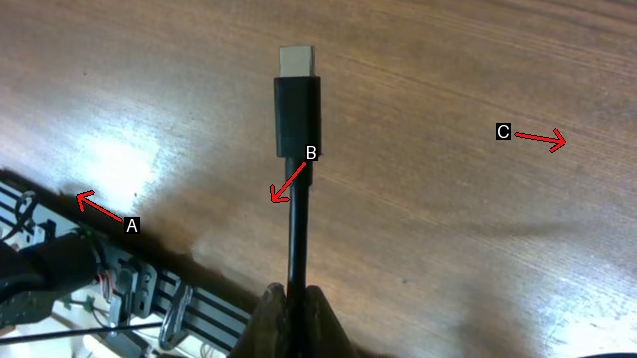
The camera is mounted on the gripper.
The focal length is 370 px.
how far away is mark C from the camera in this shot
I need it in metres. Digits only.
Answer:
0.276
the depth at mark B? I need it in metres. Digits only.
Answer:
0.354
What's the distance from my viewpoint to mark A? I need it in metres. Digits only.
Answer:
0.432
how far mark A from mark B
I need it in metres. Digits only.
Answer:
0.261
